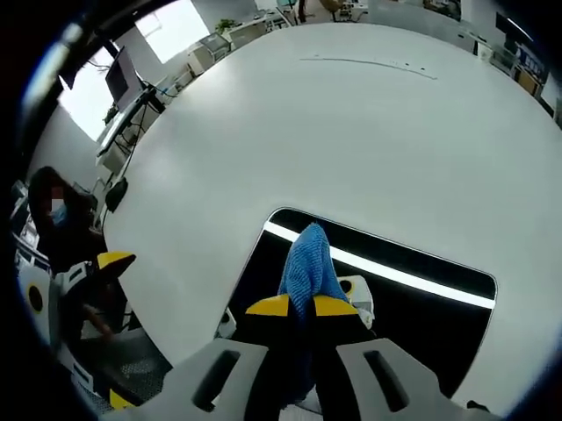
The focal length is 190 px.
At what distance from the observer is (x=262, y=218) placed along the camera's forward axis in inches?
6.82

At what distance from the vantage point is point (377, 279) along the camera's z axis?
0.396 ft

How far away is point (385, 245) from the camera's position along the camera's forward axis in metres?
0.129

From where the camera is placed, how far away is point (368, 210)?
149mm

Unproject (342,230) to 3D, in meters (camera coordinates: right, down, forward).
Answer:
(0.042, 0.014, 0.144)

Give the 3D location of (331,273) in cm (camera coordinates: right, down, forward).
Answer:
(2.6, 3.8, 11.0)

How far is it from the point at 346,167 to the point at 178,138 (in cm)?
33.2

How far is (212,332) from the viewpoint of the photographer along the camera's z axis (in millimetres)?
139

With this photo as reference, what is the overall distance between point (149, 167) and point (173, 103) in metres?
0.338

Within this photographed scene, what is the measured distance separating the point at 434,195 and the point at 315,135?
5.68 inches

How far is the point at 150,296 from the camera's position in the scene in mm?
175

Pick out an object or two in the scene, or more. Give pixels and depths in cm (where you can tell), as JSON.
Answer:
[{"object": "big white oval table", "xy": [351, 123], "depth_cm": 19.5}, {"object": "mirror", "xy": [421, 324]}, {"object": "cloth", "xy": [309, 263], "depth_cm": 10.7}]

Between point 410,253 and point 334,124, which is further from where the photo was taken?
point 334,124

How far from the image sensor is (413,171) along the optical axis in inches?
5.91

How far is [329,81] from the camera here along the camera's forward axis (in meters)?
0.250

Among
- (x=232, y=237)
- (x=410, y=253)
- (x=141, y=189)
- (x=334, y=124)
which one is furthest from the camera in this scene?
(x=141, y=189)

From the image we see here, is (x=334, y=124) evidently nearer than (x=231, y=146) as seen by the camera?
Yes

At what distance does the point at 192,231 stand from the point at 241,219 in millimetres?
67
